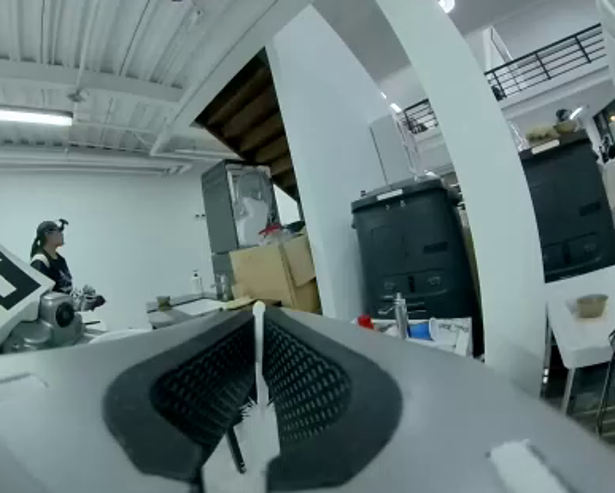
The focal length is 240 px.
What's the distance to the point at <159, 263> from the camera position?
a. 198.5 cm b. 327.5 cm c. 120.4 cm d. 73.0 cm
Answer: b. 327.5 cm
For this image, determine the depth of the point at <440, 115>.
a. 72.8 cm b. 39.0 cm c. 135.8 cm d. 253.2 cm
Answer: a. 72.8 cm
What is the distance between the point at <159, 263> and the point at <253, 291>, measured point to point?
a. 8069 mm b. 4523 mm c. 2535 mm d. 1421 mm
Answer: c. 2535 mm
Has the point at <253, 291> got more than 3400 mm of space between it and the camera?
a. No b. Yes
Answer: a. No
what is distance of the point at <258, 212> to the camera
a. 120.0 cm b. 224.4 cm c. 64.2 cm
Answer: b. 224.4 cm
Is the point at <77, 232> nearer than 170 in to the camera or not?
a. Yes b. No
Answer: a. Yes
